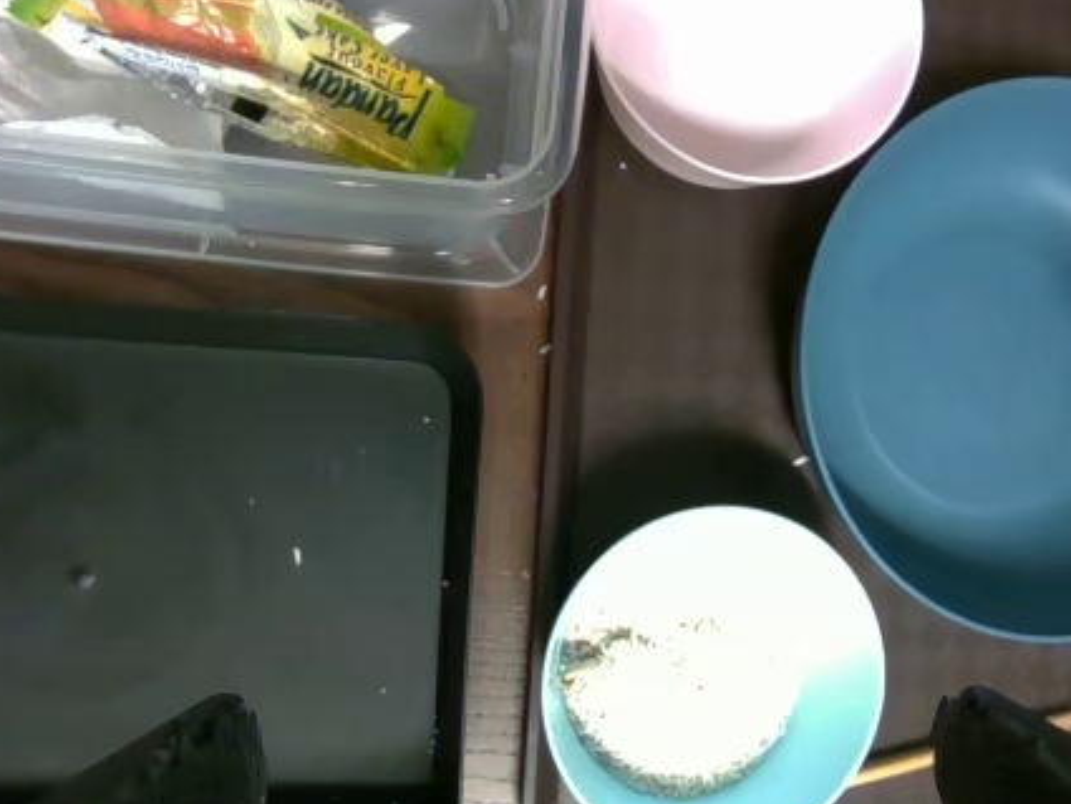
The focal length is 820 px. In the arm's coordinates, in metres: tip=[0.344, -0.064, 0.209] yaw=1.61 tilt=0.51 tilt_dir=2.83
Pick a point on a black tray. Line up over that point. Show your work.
Black tray: at (23, 439)
Going straight down, the gripper lands at: (482, 542)
Error right in the image ≈ -0.159 m
Error up in the image ≈ 0.037 m
Image right, in the arm's axes = (cos(yaw), sin(yaw)) = (cos(1.61), sin(1.61)) = (-0.039, 0.999)
Image up, in the arm's axes = (-sin(yaw), cos(yaw)) = (-0.999, -0.039)
Move = error right × image right + error up × image up = -0.159 × (-0.039, 0.999) + 0.037 × (-0.999, -0.039) = (-0.031, -0.160) m
Target = tip + move = (0.344, -0.064) + (-0.031, -0.160) = (0.313, -0.224) m
Length of the move = √((-0.031)² + (-0.160)²) = 0.163 m
Lined up before moving (within 0.02 m)? 0.163 ≥ 0.02, so no
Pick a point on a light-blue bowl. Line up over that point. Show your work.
Light-blue bowl: at (729, 553)
Going straight down, the gripper lands at: (482, 542)
Error right in the image ≈ 0.091 m
Error up in the image ≈ -0.003 m
Image right, in the arm's axes = (cos(yaw), sin(yaw)) = (cos(1.61), sin(1.61)) = (-0.039, 0.999)
Image up, in the arm's axes = (-sin(yaw), cos(yaw)) = (-0.999, -0.039)
Move = error right × image right + error up × image up = 0.091 × (-0.039, 0.999) + (-0.003) × (-0.999, -0.039) = (-0.001, 0.091) m
Target = tip + move = (0.344, -0.064) + (-0.001, 0.091) = (0.343, 0.027) m
Length of the move = √((-0.001)² + 0.091²) = 0.091 m
Lined up before moving (within 0.02 m)? 0.091 ≥ 0.02, so no
